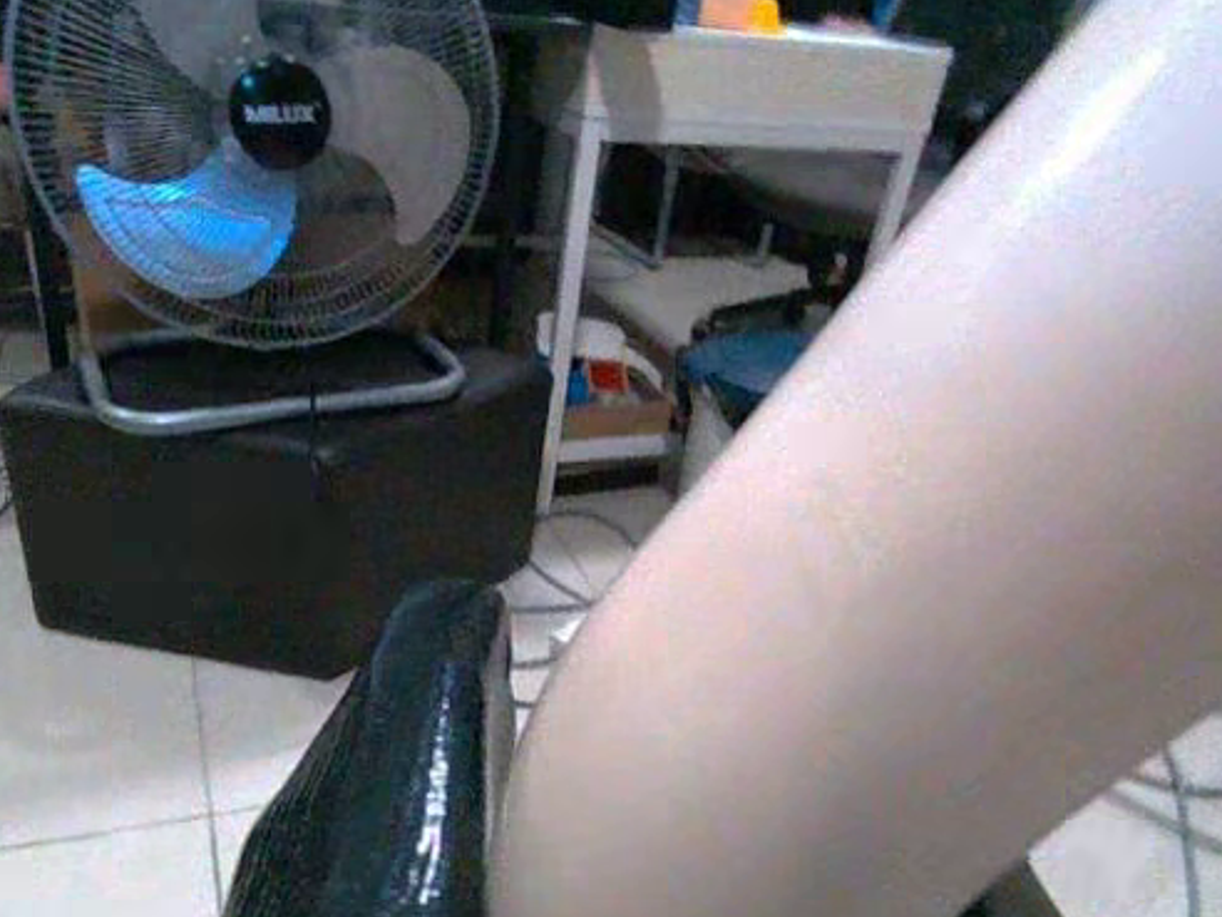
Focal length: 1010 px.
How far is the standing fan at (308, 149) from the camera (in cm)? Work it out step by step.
True span ~ 41.5 cm
Endpoints: (21, 149), (493, 149)
Span in pixels = 493 - 21 = 472 px
Depth = focal length * true span / span in pixels = 1010 * 41.5 / 472 = 88.8 cm
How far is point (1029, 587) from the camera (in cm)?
6.4
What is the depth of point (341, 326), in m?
0.996
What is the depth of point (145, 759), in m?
0.970
